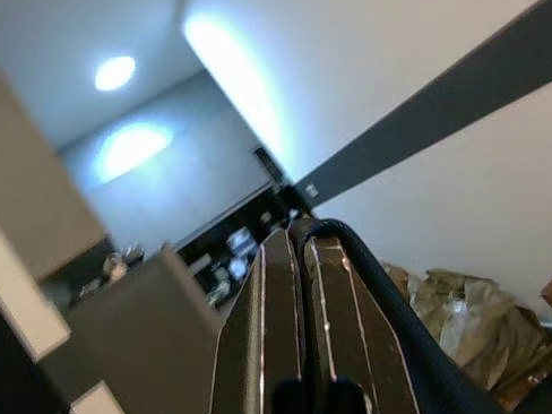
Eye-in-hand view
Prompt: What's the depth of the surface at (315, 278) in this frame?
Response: 8.2 centimetres, roughly.

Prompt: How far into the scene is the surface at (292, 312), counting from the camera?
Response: Estimated at 7.6 centimetres.

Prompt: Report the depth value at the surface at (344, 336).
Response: Close to 7.1 centimetres.

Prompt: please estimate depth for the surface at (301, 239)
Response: About 9.4 centimetres.

